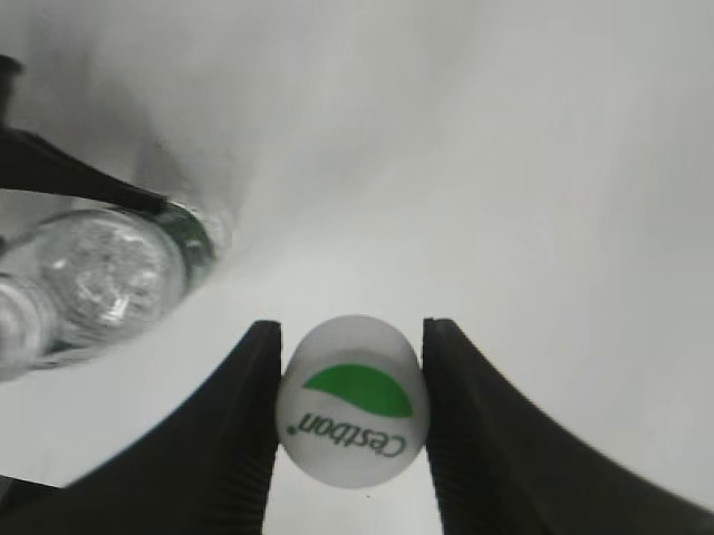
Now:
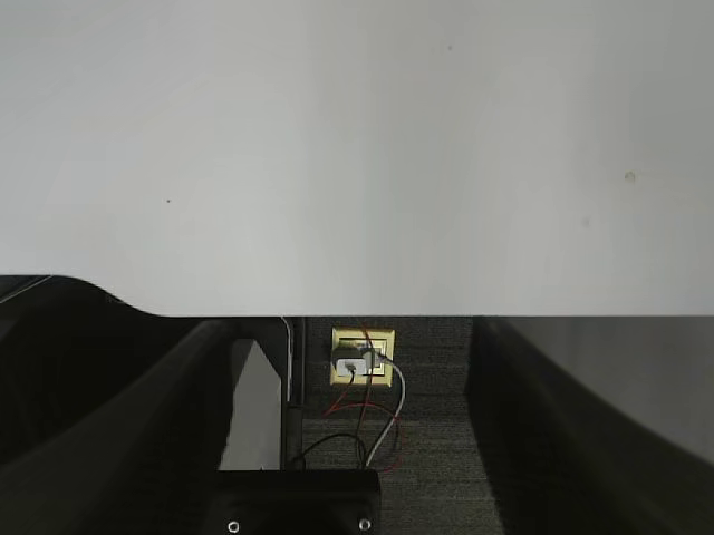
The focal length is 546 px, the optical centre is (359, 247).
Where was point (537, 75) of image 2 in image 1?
[667, 421]
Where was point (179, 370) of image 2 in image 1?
on the gripper
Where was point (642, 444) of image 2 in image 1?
on the gripper
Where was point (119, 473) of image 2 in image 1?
on the gripper
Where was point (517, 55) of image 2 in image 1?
[655, 402]
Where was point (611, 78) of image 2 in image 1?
out of view
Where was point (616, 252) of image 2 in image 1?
out of view
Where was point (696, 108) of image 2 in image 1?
out of view
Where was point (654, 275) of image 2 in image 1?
out of view
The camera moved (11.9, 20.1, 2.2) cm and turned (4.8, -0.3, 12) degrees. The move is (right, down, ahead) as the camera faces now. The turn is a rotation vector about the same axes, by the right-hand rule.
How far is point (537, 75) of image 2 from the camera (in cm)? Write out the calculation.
In image 1: (667, 421)
Lens distortion: small
Corrected for the turn = (667, 421) rotated by (-4.8, 0.3, -12) degrees = (714, 402)
Parallax in y = 402 - 75 = 327 px
Pixels from centre = 402 - 247 = 155 px
Depth = (focal length * move down - pixels from centre * move ahead) / parallax = (546 * 20.1 - 155 * 2.2) / 327 = (10974.6 - 341) / 327 = 10633.6 / 327 = 32.5 cm
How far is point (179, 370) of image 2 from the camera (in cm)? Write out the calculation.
In image 1: it moves with the camera, so can't triangulate
Estimated depth ≈ 9.3 cm
